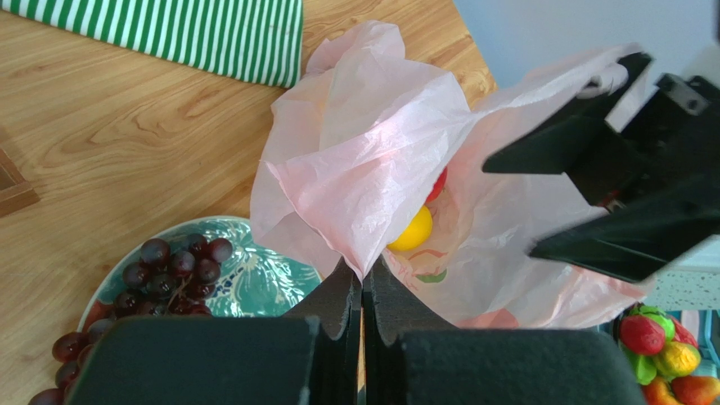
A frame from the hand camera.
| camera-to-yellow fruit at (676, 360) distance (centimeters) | 70 |
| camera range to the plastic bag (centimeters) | 11 |
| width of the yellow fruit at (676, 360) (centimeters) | 8 |
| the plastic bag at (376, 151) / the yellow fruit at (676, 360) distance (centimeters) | 90 |
